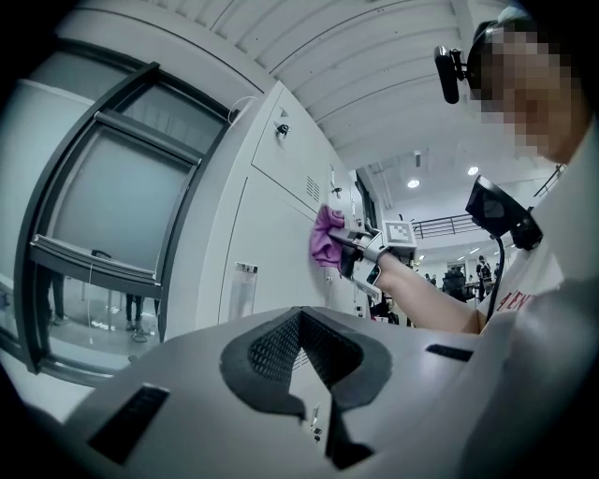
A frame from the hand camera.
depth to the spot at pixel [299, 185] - 360 mm
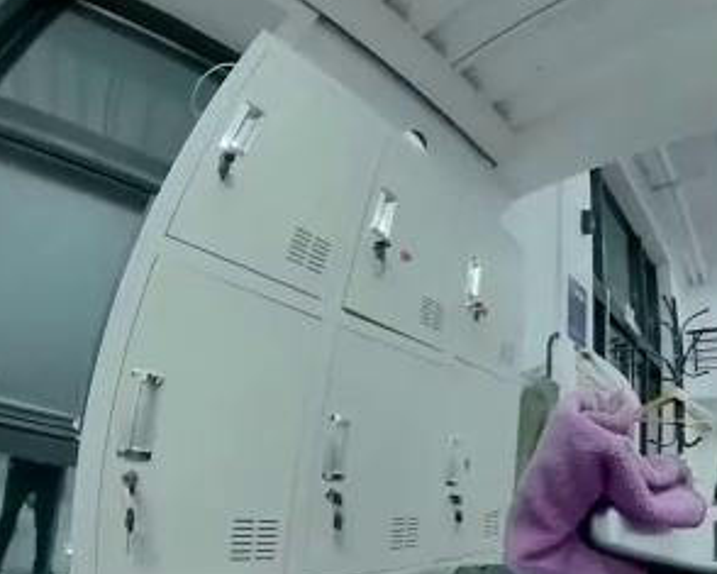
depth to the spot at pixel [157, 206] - 542 mm
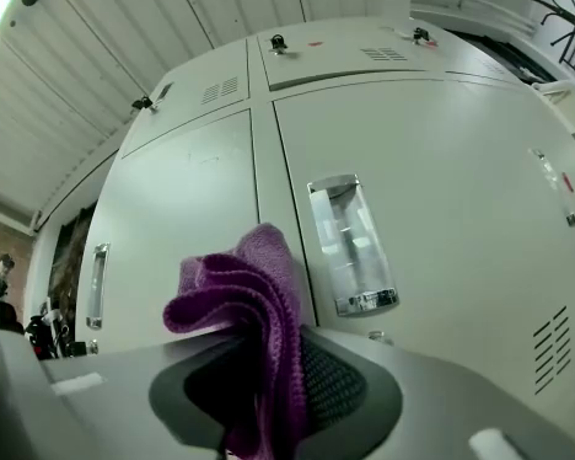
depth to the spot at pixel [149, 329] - 135 mm
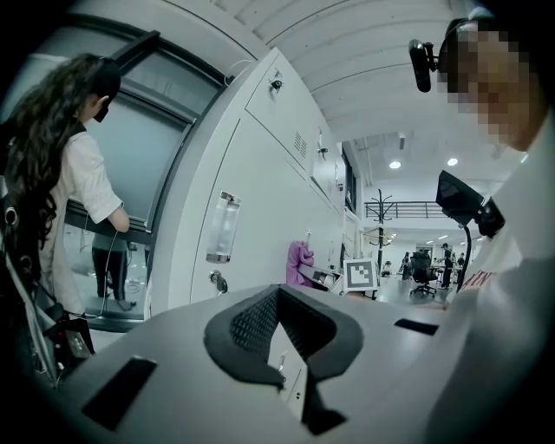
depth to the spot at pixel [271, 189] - 284 mm
